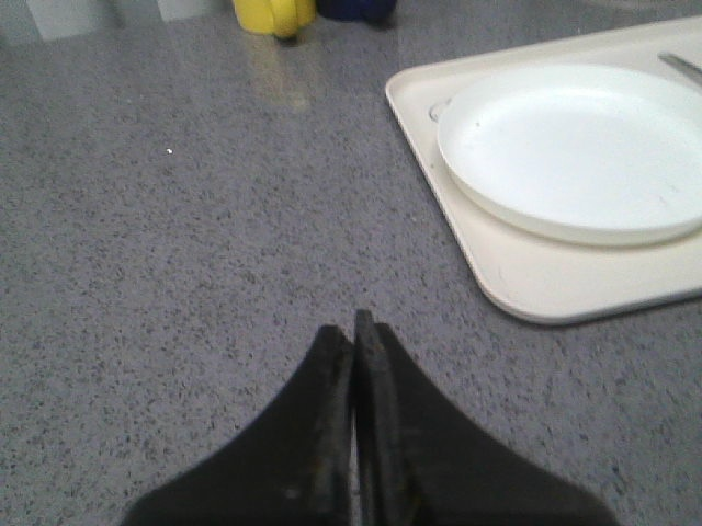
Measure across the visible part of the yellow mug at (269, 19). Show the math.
True size ≈ 7.9 cm
Edges: (238, 19), (313, 19)
Apparent size = 313 - 238 = 75 px
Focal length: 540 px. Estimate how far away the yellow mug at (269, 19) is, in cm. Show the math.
Distance from the camera = focal length · true size / apparent size = 540 · 7.9 / 75 = 56.9 cm
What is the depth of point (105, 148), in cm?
42.6
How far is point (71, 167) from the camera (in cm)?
41.1
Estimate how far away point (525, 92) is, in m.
0.414
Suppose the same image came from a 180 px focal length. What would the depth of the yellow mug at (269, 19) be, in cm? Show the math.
Distance from the camera = focal length · true size / apparent size = 180 · 7.9 / 75 = 19.0 cm
